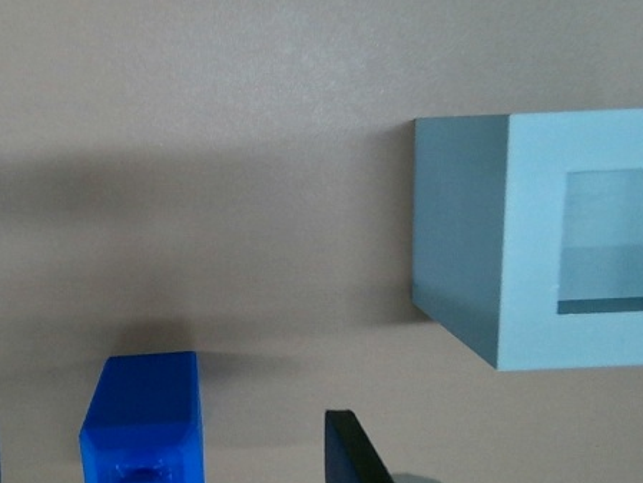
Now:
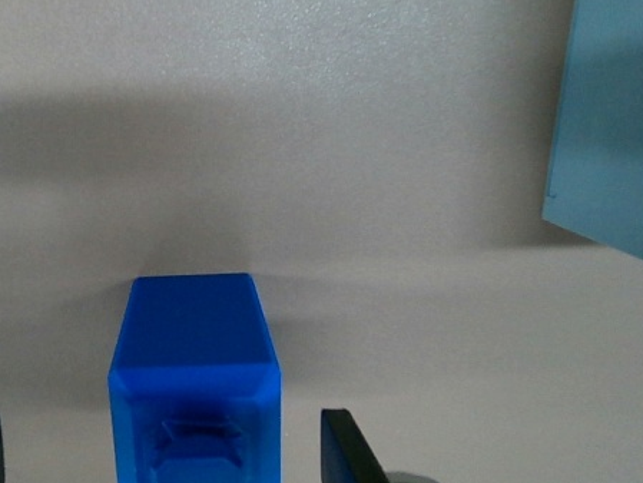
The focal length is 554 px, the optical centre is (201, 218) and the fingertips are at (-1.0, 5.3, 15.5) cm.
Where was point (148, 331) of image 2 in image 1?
[111, 400]
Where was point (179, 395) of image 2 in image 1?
[130, 446]
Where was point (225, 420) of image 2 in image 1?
[160, 464]
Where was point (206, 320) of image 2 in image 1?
[155, 390]
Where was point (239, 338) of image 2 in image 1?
[176, 404]
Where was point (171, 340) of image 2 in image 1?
[127, 406]
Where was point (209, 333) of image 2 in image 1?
[155, 400]
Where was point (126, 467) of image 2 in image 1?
out of view
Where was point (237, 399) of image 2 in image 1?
[168, 448]
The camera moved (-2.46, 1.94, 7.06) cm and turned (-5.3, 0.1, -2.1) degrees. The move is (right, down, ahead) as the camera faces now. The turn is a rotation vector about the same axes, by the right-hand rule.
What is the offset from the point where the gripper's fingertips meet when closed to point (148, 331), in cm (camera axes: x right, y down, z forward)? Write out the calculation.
In image 1: (111, 400)
Lens distortion: small
Corrected for the turn = (111, 400) rotated by (5.3, -0.1, 2.1) degrees = (107, 341)
Shift in x = 107 - 148 = -41 px
Pixels from centre = 107 - 201 = -94 px
Depth = (focal length * move right - pixels from centre * move ahead) / shift = (554 * (-2.46) - (-94) * 7.06) / (-41) = (-1362.84 - (-663.64)) / (-41) = -699.2 / (-41) = 17.1 cm
Right of the camera = (x - centre x) * depth / focal length = (148 - 201) * 17.1 / 554 = -1.6 cm
Down from the camera = (y - centre y) * depth / focal length = (331 - 218) * 17.1 / 554 = 3.5 cm
From the fingertips = (right, down, depth) - fingertips = (-1.6, 3.5, 17.1) - (-1.0, 5.3, 15.5) = (-0.6, -1.8, 1.6) cm
Is that point where the fingertips would close? no
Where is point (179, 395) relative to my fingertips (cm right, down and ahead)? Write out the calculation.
In image 1: (130, 446)
Lens distortion: small
Corrected for the turn = (130, 446) rotated by (5.3, -0.1, 2.1) degrees = (124, 386)
Shift in x = 124 - 179 = -55 px
Pixels from centre = 124 - 201 = -77 px
Depth = (focal length * move right - pixels from centre * move ahead) / shift = (554 * (-2.46) - (-77) * 7.06) / (-55) = (-1362.84 - (-543.62)) / (-55) = -819.22 / (-55) = 14.9 cm
Right of the camera = (x - centre x) * depth / focal length = (179 - 201) * 14.9 / 554 = -0.6 cm
Down from the camera = (y - centre y) * depth / focal length = (395 - 218) * 14.9 / 554 = 4.8 cm
From the fingertips = (right, down, depth) - fingertips = (-0.6, 4.8, 14.9) - (-1.0, 5.3, 15.5) = (0.4, -0.5, -0.6) cm
Is that point where the fingertips would close? yes
